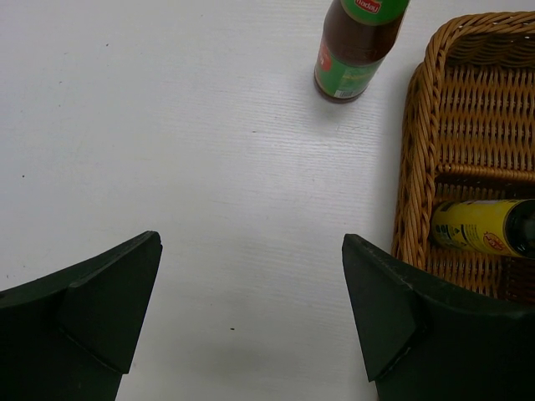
Operator: Distance from the end of the fingers to the small brown bottle seen at [361, 28], please. Answer in m.
Robot: 0.151
Operator: What's the remaining forward stroke to the wicker tray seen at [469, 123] (m)?
Robot: 0.172
Operator: Should you shift left or right to be lined up with the wicker tray?
Robot: right
